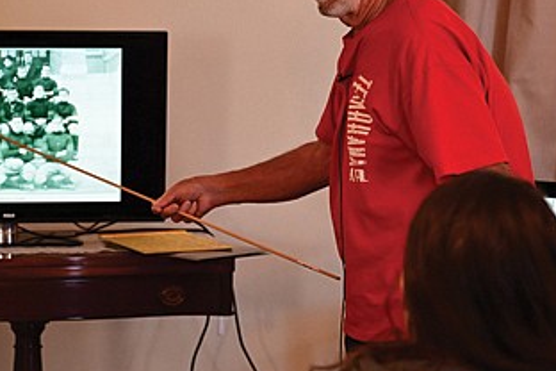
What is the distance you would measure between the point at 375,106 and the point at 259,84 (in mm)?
1391

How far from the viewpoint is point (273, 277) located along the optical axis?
414 cm

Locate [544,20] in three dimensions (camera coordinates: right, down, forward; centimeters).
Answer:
(65, -40, 373)

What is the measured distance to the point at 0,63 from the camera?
143 inches

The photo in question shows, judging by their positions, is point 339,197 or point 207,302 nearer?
point 339,197

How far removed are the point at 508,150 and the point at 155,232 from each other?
1218 millimetres

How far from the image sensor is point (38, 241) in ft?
11.9

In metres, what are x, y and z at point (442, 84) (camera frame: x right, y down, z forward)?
(0.29, -0.18, 2.65)

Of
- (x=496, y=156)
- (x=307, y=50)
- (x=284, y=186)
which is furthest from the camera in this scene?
(x=307, y=50)

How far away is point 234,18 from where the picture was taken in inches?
162

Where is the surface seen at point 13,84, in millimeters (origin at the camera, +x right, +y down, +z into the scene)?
(-650, -248, 3646)

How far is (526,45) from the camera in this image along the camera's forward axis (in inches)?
148

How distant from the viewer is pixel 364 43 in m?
2.83

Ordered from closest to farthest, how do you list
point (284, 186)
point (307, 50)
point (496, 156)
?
point (496, 156) < point (284, 186) < point (307, 50)

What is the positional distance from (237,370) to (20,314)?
38.0 inches

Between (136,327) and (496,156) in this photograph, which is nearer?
(496,156)

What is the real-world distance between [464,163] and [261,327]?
65.7 inches

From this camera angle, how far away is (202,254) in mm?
3492

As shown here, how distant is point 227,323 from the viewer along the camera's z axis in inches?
165

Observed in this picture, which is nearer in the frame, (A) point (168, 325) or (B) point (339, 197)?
(B) point (339, 197)

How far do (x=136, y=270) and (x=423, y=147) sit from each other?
3.36 feet

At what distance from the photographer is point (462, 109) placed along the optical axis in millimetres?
2639

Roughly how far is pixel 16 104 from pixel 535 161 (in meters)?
1.29
